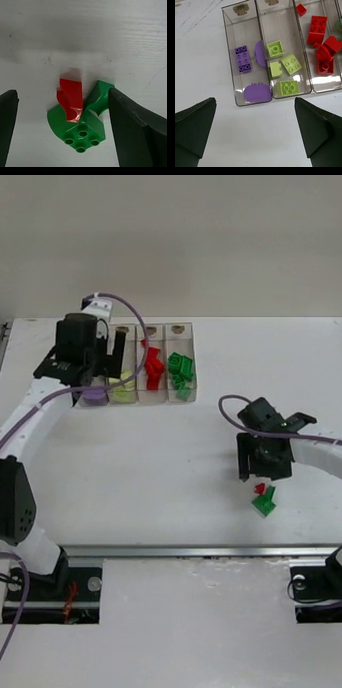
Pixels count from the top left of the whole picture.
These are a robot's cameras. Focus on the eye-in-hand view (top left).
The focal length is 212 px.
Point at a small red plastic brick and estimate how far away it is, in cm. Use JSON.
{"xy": [70, 95], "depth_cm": 16.8}
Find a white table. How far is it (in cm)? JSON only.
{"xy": [138, 0], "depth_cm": 14.1}
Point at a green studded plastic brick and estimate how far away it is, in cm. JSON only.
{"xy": [81, 131], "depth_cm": 17.9}
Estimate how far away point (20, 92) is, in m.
0.187
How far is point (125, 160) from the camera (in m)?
0.105
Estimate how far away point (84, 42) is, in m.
0.158
